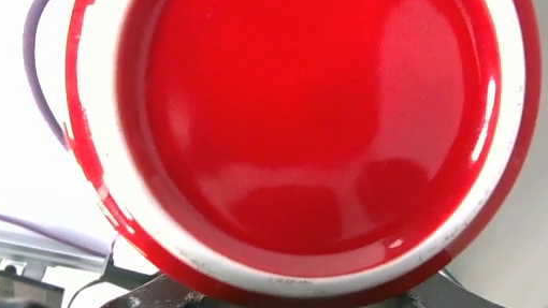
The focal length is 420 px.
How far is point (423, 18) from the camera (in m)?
0.078
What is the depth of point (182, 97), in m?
0.074
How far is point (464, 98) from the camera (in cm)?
7.9
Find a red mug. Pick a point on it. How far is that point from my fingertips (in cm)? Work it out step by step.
Where the fingertips would meet: pixel (305, 222), depth: about 14.9 cm
Red mug: pixel (305, 81), depth: about 7.7 cm
Forward = object depth - fingertip depth = 7.7 - 14.9 = -7.2 cm
Right of the fingertips: about 0.2 cm
Down from the fingertips: about -3.6 cm
Total distance = sqrt(forward^2 + right^2 + down^2) = sqrt((-7.2)^2 + 0.2^2 + (-3.6)^2) = 8.1 cm
